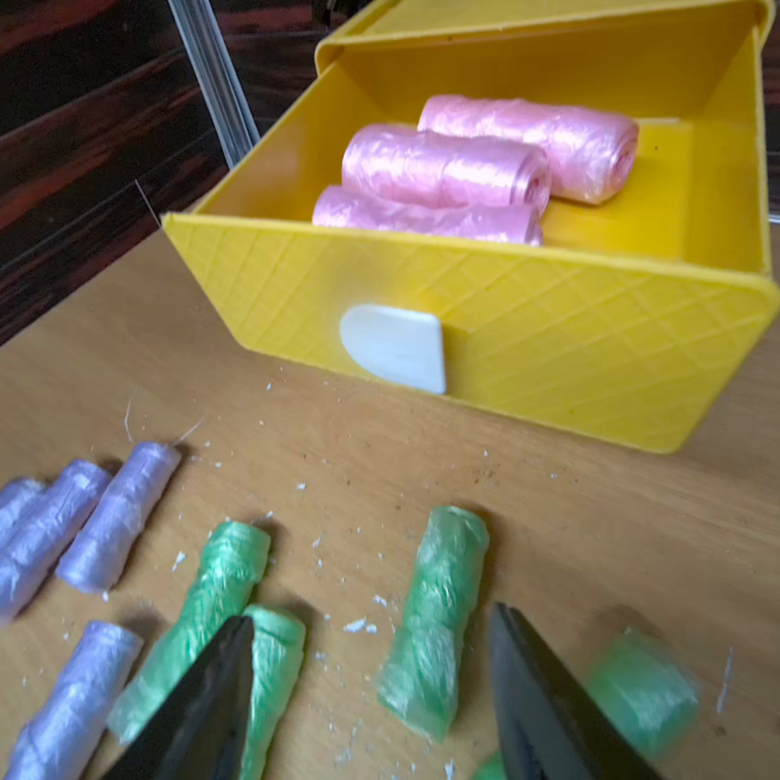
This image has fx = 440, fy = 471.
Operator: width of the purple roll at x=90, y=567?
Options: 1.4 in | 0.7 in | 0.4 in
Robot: 1.4 in
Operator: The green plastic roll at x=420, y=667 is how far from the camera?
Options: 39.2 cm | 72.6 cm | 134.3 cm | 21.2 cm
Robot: 21.2 cm
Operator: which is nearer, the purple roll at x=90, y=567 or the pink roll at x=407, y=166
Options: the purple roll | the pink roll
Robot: the pink roll
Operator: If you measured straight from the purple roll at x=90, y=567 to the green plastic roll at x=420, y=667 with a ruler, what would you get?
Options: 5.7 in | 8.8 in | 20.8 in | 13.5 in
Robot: 8.8 in
